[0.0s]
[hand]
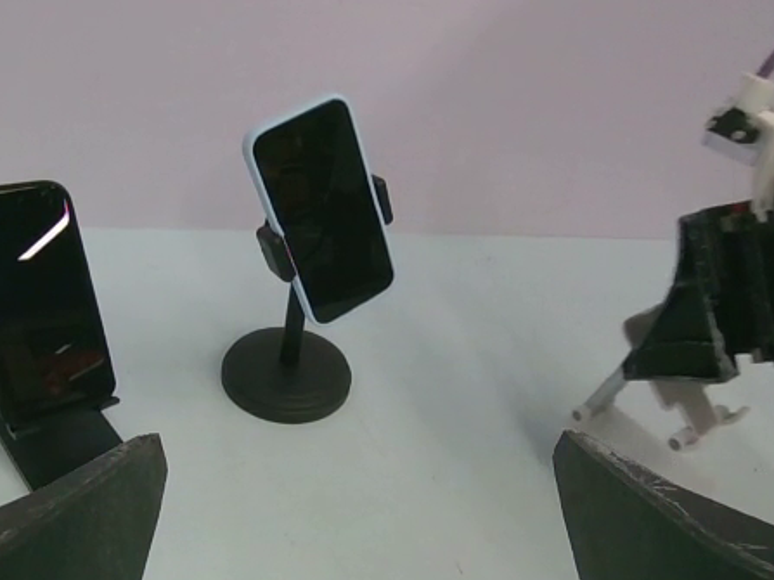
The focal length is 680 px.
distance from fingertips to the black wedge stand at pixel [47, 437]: 40.7 centimeters
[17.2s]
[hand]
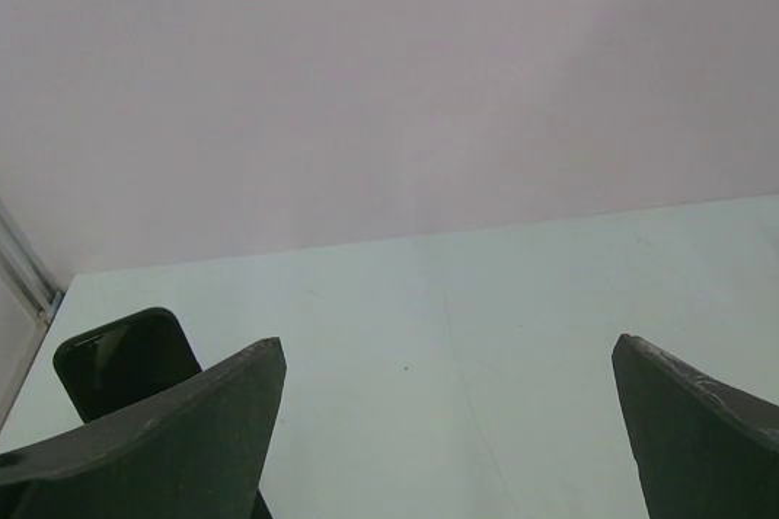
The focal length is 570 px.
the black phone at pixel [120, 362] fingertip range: 31.2 centimeters
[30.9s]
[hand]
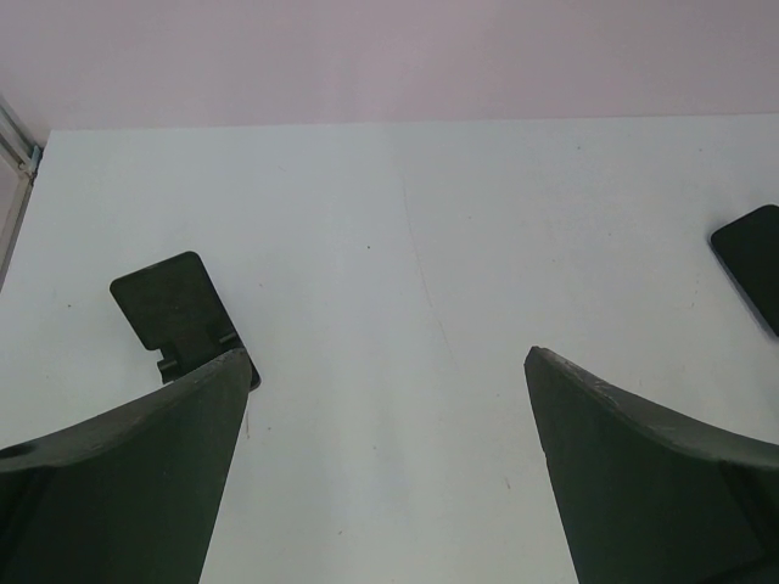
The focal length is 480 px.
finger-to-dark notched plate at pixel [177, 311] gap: 28.7 centimeters
